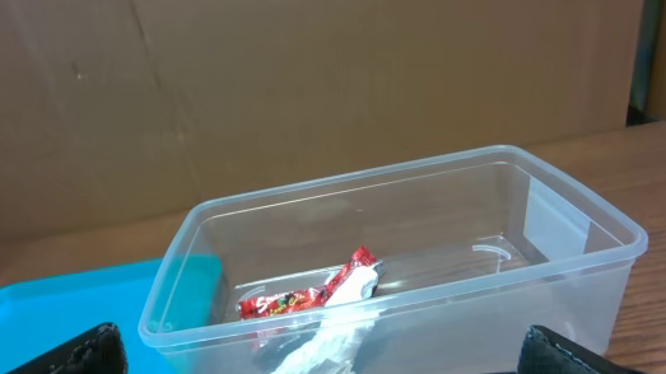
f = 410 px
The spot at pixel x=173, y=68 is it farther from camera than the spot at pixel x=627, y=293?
Yes.

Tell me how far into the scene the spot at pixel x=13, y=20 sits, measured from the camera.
It's roughly 50.0 centimeters from the lens.

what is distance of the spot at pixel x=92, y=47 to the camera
Close to 52.2 centimeters.

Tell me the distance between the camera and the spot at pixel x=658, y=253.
Estimated at 36.9 centimeters.

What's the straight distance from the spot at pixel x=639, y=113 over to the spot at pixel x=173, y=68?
Around 68.9 centimeters, point to point.

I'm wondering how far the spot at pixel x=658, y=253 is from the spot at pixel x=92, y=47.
About 66.2 centimeters.

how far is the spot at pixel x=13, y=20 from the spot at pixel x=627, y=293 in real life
Just about 71.6 centimeters.

